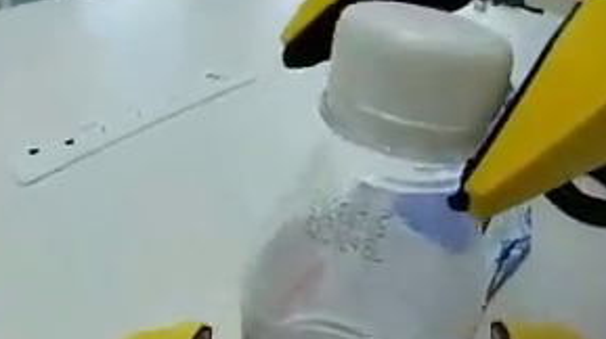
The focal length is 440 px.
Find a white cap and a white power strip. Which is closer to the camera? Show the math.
White cap: pixel (416, 86), depth ≈ 6.6 cm
White power strip: pixel (38, 160), depth ≈ 28.7 cm
Depths: 6.6 < 28.7
Closer: white cap
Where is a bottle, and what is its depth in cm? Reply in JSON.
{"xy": [365, 289], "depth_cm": 7.7}
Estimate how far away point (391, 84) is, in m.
0.066
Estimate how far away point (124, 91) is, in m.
0.416
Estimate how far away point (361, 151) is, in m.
0.073
